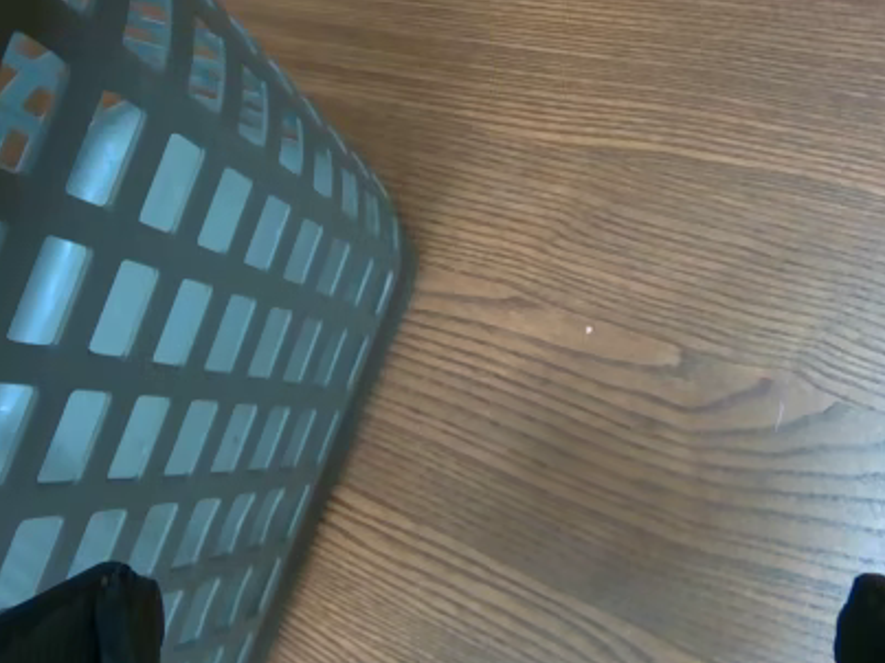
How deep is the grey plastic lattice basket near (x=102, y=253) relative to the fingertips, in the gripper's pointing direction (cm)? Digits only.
9.9

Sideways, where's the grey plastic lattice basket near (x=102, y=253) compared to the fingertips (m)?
0.096 to the left

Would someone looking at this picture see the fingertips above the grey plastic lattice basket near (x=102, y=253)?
no

